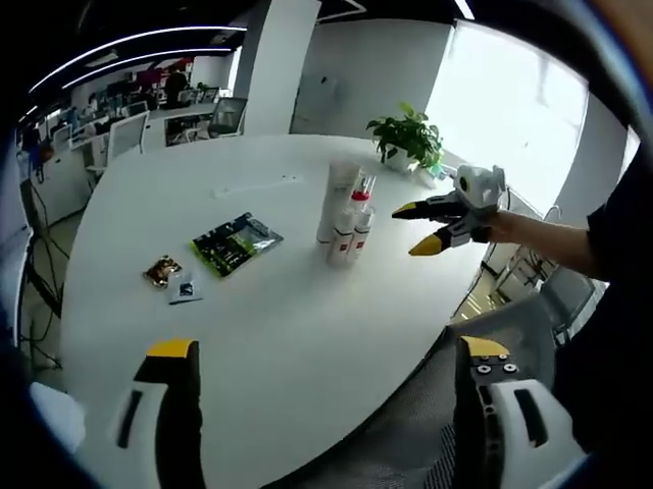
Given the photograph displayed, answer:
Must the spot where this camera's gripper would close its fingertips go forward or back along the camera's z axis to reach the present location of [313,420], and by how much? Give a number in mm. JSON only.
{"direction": "forward", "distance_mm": 72}

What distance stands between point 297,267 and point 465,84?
268.6cm

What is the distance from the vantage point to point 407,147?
0.906m

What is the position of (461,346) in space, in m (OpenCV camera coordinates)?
(0.073, 0.057, 0.094)

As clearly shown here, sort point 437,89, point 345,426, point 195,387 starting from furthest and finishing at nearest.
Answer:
point 437,89, point 345,426, point 195,387

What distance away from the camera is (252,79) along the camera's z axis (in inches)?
77.45

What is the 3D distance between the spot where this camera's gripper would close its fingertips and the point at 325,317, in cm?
20.4

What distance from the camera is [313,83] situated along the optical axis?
2.842 metres

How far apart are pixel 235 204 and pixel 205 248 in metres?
0.167

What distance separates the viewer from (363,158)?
3.437 ft

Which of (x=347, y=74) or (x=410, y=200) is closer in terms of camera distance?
(x=410, y=200)

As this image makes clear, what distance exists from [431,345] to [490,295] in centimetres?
201.7

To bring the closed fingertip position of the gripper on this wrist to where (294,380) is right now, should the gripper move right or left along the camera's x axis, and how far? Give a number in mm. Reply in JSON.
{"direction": "left", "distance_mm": 44}

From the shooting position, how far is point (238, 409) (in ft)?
0.601

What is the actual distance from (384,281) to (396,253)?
107 mm

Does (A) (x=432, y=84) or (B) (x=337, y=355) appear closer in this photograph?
(B) (x=337, y=355)

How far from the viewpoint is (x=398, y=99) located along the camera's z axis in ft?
7.112

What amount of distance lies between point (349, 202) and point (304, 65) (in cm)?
400.5

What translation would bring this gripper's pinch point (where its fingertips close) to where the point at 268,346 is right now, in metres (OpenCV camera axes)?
(-0.081, 0.088, 0.136)

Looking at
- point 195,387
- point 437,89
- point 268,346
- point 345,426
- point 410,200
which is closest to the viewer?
point 195,387

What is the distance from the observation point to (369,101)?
2.435 meters

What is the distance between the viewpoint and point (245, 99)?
1642 mm

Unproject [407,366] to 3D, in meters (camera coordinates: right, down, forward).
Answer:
(0.118, 0.186, 0.277)

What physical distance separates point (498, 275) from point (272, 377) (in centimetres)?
263.7

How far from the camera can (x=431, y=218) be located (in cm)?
34.6

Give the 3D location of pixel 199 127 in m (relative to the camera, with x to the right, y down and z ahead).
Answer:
(-1.396, -1.247, 1.729)
